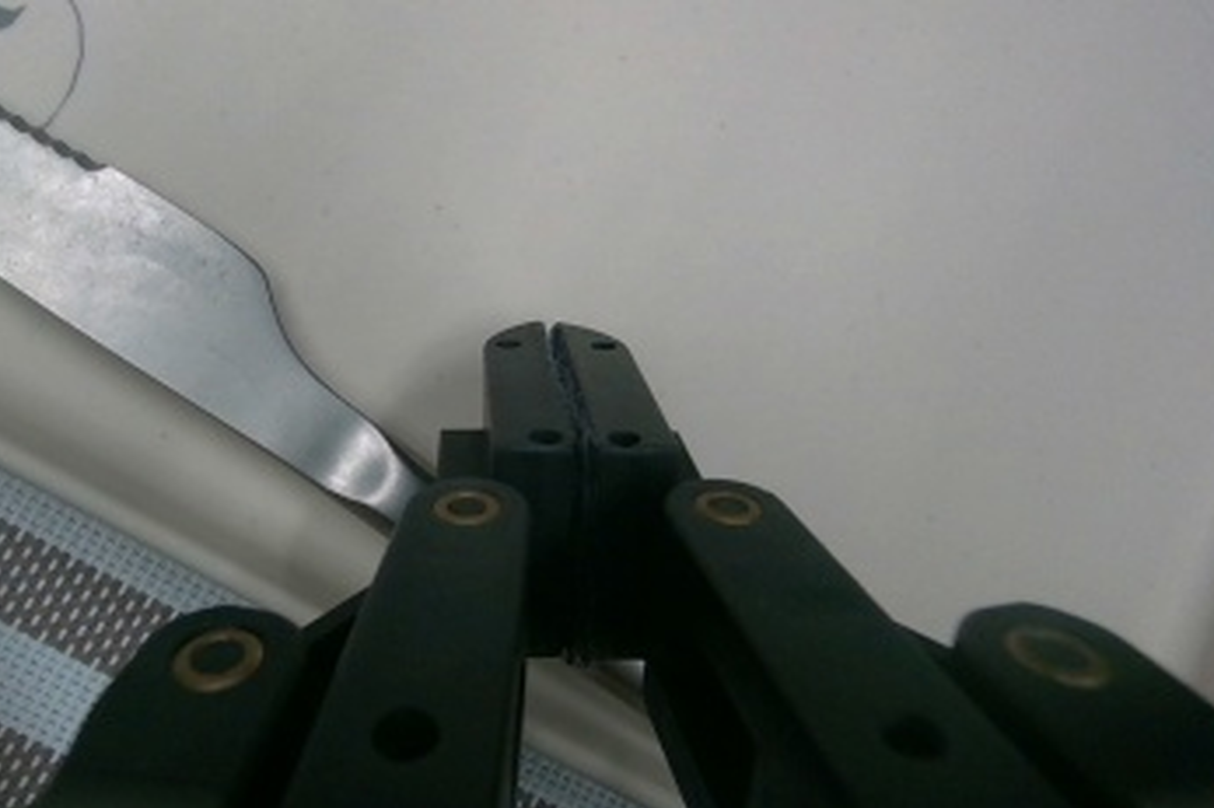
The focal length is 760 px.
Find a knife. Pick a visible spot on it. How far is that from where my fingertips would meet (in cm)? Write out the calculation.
Where the fingertips would meet: at (564, 433), depth: about 11.2 cm
Knife: at (159, 281), depth: about 10.4 cm
Forward = object depth - fingertip depth = 10.4 - 11.2 = -0.8 cm
Right of the fingertips: about -5.6 cm
Down from the fingertips: about -2.1 cm
Total distance = sqrt(forward^2 + right^2 + down^2) = sqrt((-0.8)^2 + (-5.6)^2 + (-2.1)^2) = 6.0 cm
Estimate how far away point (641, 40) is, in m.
0.121
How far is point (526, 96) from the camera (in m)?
0.116
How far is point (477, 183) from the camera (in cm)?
11.4
